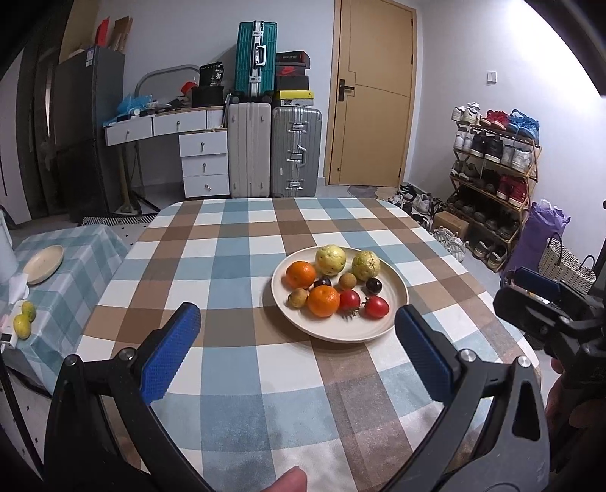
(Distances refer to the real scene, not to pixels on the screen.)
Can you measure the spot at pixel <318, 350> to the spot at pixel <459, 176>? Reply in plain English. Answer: A straight line from the spot at pixel <318, 350> to the spot at pixel <459, 176> would be 68.0 inches long.
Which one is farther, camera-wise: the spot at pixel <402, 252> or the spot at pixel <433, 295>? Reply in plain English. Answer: For the spot at pixel <402, 252> versus the spot at pixel <433, 295>, the deeper object is the spot at pixel <402, 252>.
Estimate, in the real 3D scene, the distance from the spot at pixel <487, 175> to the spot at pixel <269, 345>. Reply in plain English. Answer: Measured in 3D, the distance from the spot at pixel <487, 175> to the spot at pixel <269, 345> is 69.9 inches.
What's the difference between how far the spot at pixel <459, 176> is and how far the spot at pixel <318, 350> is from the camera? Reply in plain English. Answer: Subtracting the depth of the spot at pixel <318, 350> from that of the spot at pixel <459, 176> gives 44.0 inches.
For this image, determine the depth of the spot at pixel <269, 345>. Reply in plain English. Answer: The camera sees the spot at pixel <269, 345> at a depth of 10.1 inches.
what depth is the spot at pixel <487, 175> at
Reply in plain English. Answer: From where the picture was taken, the spot at pixel <487, 175> is about 47.3 inches away.
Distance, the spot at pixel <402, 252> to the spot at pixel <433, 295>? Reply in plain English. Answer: The spot at pixel <433, 295> lies at a distance from the spot at pixel <402, 252> of about 5.3 inches.
